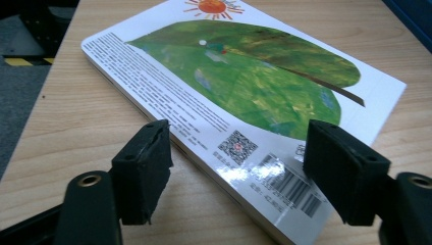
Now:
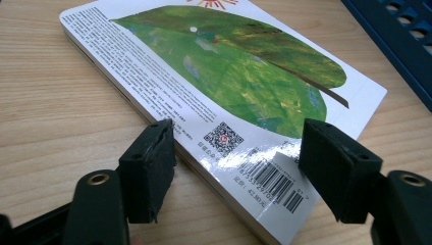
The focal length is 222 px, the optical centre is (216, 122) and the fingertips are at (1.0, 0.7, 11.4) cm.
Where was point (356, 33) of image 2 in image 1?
[403, 38]
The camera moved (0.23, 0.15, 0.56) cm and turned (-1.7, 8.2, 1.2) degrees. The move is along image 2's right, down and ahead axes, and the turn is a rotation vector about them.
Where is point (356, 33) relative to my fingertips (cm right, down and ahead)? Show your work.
In image 1: (403, 38)
Lens distortion: small
With the camera's turn undone = (403, 38) rotated by (1.7, -8.2, -1.2) degrees = (354, 36)
Disparity in y = 36 - 33 = 3 px, too small to triangulate
Depth by eye ≈ 20.4 cm
Right of the camera ≈ 13.0 cm
Down from the camera ≈ -8.3 cm
Offset = (right, down, depth) - fingertips = (13.0, -8.3, 20.4) - (1.0, 0.7, 11.4) = (12.0, -9.0, 9.0) cm
Would the fingertips close on that exact spot? no
